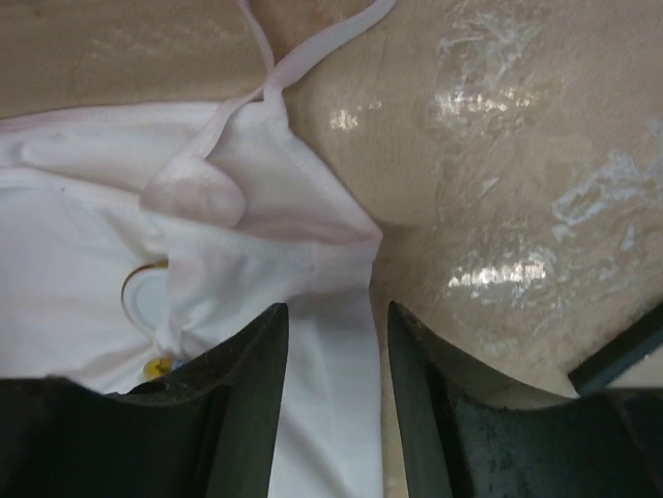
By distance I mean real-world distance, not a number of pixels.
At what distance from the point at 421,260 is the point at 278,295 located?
6.1cm

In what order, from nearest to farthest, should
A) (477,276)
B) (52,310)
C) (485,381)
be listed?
(485,381), (477,276), (52,310)

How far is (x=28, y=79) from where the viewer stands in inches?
6.08

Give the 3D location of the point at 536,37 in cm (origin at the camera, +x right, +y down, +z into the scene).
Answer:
(6.3, -7.0, 13.0)

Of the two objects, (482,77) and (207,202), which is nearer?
(482,77)

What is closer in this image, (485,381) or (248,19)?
(485,381)

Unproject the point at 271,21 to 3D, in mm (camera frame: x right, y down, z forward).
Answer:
(-23, -80, 138)

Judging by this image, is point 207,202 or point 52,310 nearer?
point 207,202

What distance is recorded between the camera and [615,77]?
0.130 metres

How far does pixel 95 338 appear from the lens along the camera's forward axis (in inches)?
7.19

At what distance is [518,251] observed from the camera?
0.496 feet

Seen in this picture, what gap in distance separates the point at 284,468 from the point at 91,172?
0.506 ft

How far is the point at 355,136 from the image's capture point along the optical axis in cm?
14.6

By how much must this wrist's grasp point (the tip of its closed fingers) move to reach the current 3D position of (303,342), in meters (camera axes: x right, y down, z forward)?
(-0.014, 0.019, 0.023)

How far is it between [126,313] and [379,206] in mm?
116

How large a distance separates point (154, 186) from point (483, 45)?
0.422ft

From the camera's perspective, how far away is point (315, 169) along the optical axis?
15.0cm

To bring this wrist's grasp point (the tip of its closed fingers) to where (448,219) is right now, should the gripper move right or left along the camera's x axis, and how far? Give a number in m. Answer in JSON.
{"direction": "right", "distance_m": 0.041}

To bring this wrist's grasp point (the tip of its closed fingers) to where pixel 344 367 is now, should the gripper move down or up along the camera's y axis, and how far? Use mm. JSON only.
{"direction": "down", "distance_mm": 30}

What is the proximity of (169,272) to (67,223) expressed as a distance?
0.049 m

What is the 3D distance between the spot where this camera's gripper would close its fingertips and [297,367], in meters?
0.042

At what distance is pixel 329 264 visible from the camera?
6.44 inches

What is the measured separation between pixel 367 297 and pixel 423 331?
6.2 cm

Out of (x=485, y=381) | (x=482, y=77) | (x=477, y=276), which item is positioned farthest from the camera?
(x=477, y=276)

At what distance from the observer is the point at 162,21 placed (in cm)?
14.2

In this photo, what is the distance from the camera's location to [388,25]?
134mm

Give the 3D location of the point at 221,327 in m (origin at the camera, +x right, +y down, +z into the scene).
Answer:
(-0.051, 0.031, 0.175)
